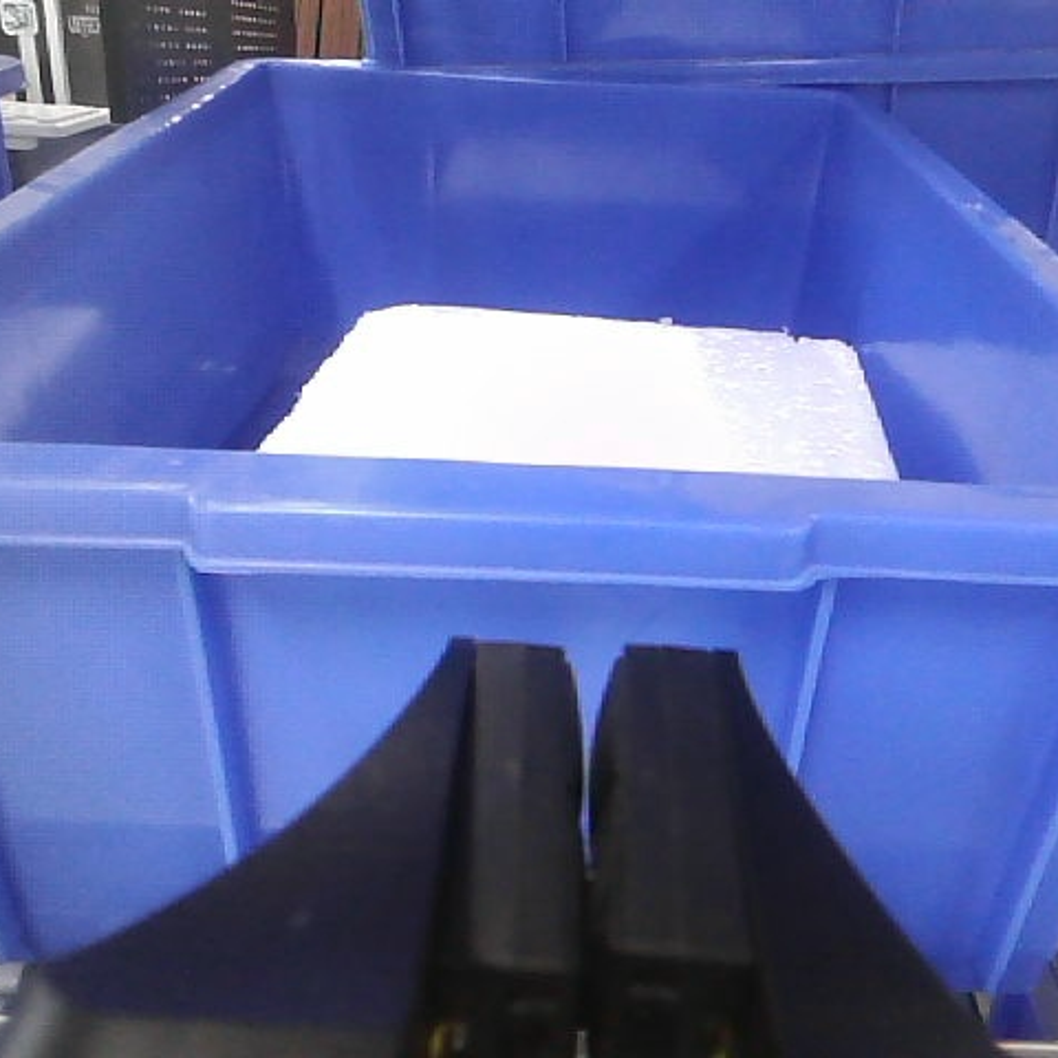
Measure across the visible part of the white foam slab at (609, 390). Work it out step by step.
True span ≈ 25.6 cm
Opposite edges: (315, 377), (874, 403)
Apparent span = √((874 − 315)² + (403 − 377)²) = 560 px
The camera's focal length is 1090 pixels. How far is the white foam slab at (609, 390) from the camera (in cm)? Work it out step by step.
Distance = focal length × true span / apparent span = 1090 × 25.6 / 560 = 49.8 cm
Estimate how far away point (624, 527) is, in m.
0.21
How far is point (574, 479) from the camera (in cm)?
21.7
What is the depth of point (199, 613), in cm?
23.4
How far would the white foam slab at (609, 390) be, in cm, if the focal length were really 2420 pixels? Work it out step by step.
Distance = focal length × true span / apparent span = 2420 × 25.6 / 560 = 110.6 cm
